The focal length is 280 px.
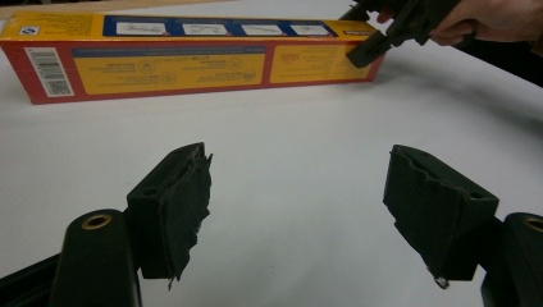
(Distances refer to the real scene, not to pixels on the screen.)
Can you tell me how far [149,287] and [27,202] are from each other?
95 millimetres

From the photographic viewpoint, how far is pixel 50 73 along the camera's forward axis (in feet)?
0.70

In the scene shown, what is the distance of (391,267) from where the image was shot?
0.563 ft

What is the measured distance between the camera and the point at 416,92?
33.9 centimetres

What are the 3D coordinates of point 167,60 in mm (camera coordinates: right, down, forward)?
(-90, -80, 238)

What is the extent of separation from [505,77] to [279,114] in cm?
38.2

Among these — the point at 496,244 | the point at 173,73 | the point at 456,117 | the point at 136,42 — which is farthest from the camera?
the point at 456,117

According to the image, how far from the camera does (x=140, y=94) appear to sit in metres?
0.25

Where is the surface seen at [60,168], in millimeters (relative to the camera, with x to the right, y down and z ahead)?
(-143, 10, 187)

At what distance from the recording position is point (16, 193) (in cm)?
16.9

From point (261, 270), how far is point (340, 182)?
93 mm

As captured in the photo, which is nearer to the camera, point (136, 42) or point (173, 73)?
point (136, 42)

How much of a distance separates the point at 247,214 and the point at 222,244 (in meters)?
0.03

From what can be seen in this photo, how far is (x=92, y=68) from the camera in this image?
0.729 ft

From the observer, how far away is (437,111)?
0.31 metres

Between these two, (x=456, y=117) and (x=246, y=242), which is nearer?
(x=246, y=242)

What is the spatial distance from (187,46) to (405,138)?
218 mm

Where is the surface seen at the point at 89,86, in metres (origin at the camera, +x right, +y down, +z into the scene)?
(-0.153, -0.056, 0.230)

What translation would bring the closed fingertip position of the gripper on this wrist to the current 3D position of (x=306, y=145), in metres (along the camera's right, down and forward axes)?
(0.021, -0.015, 0.127)

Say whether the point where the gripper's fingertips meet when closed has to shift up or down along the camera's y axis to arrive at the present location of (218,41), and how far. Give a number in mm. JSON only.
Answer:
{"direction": "up", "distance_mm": 106}

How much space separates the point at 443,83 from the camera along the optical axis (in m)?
0.37

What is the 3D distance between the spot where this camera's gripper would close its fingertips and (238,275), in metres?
0.08

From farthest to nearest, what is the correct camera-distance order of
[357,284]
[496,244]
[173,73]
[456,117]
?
[456,117]
[173,73]
[357,284]
[496,244]

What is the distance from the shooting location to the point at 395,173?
3.64 inches

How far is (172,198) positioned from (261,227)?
4.65 inches

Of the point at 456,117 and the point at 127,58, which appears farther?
the point at 456,117

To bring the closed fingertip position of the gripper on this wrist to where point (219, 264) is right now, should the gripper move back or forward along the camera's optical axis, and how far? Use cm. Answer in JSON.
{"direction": "forward", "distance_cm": 4.5}
